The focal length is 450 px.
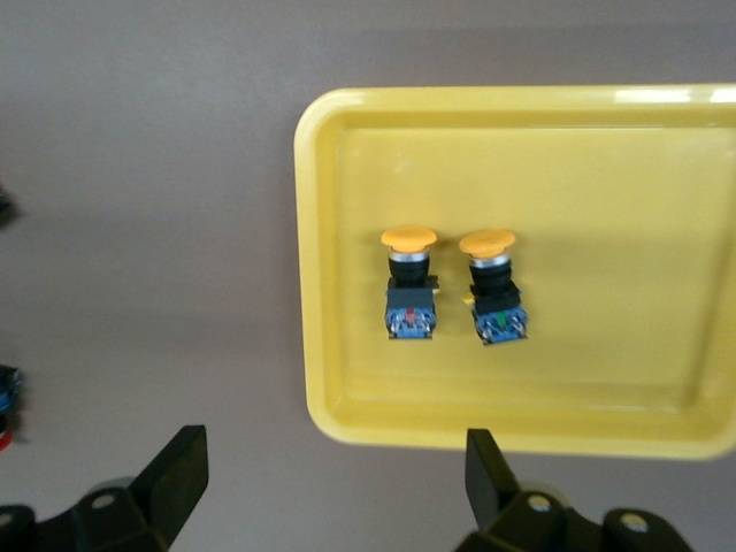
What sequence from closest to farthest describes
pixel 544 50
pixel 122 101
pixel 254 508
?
pixel 544 50 < pixel 122 101 < pixel 254 508

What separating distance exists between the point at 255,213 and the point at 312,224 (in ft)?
0.19

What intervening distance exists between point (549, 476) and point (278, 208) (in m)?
0.32

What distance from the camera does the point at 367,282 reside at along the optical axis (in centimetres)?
34.5

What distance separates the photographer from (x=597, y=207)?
31.4cm

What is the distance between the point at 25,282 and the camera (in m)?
0.37

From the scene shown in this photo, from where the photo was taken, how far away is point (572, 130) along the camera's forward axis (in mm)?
300

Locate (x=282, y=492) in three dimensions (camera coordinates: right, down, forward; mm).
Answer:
(-82, 199, 410)

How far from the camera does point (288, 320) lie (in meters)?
0.36

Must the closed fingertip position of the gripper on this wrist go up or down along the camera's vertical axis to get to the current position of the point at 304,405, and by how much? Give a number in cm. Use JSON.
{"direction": "down", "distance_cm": 5.0}

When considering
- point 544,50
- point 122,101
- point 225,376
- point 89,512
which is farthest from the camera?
point 225,376

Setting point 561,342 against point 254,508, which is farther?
point 254,508

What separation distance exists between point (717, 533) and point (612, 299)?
238 mm

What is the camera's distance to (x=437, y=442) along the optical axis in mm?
347

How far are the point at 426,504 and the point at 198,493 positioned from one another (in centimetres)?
30.8

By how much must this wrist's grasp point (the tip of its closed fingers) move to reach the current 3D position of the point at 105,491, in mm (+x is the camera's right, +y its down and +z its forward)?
(-55, -7, -55)

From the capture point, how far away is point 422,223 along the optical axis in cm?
32.8

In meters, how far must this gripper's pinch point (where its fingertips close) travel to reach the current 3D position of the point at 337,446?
0.24

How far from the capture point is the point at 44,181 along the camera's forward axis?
13.57 inches

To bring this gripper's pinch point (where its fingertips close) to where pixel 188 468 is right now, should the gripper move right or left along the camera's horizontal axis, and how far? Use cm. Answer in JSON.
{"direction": "left", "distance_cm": 4.5}

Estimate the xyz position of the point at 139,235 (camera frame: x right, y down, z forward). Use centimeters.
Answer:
(-18.3, -3.4, 35.0)

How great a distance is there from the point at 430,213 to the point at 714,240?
0.20 meters

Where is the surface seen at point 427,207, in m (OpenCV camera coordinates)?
(0.041, -0.051, 0.325)

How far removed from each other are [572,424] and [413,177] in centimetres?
23.0

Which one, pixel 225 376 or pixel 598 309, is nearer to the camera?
pixel 598 309

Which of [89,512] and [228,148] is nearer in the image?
[89,512]

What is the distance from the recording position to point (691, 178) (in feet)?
0.99
